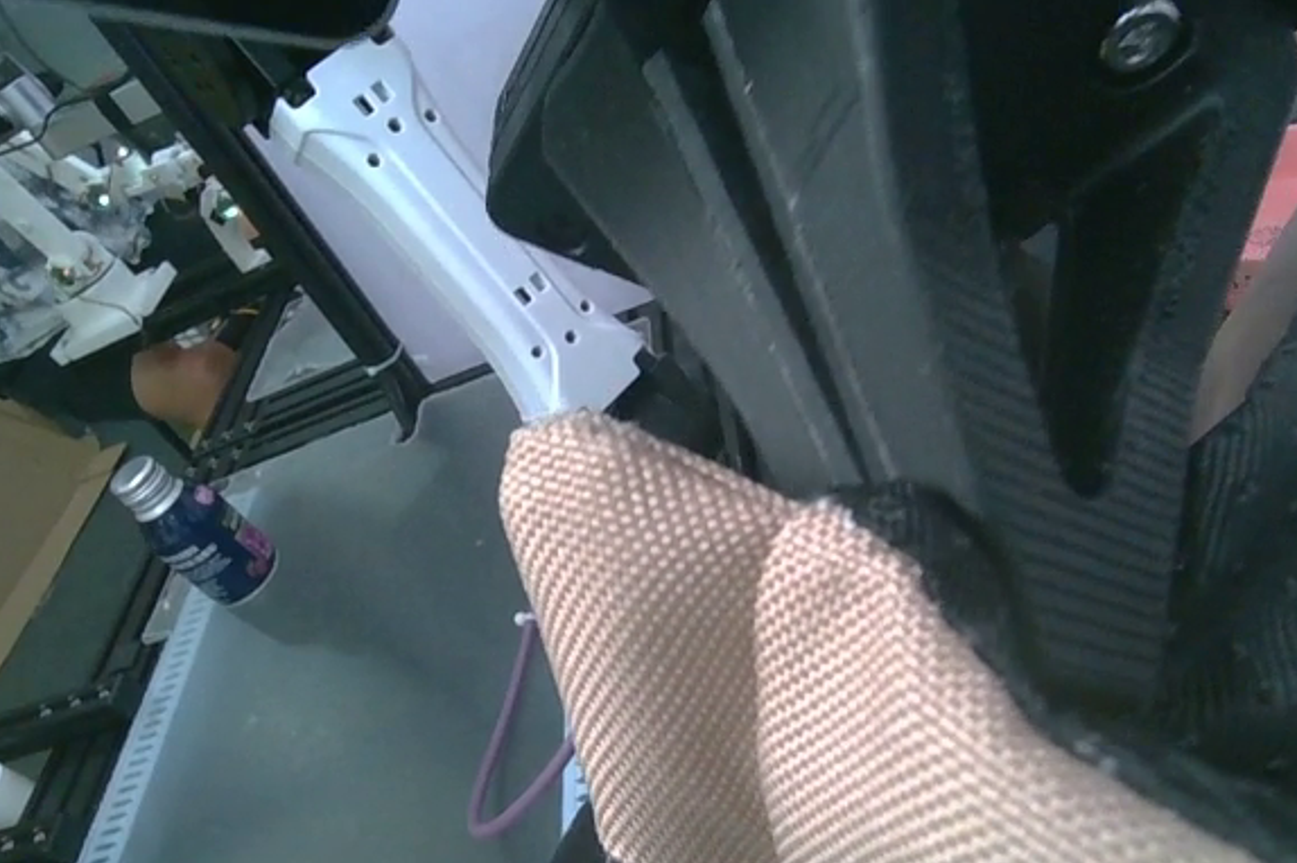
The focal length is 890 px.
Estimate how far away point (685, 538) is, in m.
0.068
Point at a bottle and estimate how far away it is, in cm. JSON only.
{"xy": [195, 536], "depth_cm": 67.9}
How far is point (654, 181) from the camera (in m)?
0.081
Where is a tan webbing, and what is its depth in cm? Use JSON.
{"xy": [830, 710], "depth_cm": 6.1}
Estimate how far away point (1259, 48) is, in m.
0.084
